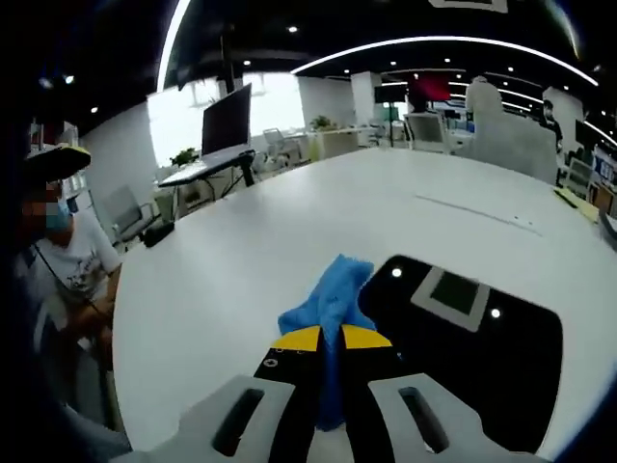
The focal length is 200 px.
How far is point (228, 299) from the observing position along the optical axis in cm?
20.6

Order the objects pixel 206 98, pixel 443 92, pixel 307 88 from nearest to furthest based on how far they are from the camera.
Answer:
pixel 443 92, pixel 206 98, pixel 307 88

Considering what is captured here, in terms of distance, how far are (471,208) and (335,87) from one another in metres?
6.63

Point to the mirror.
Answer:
(482,357)

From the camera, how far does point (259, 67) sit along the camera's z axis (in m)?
3.42

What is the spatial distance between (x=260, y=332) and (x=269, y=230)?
197 millimetres

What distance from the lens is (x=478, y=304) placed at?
0.14 m

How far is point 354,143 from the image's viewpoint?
374.1cm

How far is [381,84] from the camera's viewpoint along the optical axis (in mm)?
4670

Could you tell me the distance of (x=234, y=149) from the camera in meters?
0.61

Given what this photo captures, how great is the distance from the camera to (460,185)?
412 mm

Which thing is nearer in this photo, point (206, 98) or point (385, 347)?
point (385, 347)

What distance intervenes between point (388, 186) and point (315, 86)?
6.00m

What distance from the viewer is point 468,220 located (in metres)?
0.28

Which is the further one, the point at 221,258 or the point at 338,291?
the point at 221,258

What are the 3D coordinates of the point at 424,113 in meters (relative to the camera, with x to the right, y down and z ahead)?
(0.925, -1.111, 1.404)

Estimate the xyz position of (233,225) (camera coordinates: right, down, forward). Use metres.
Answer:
(-0.173, -0.023, 0.373)

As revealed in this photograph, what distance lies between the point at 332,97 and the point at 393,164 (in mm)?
5981
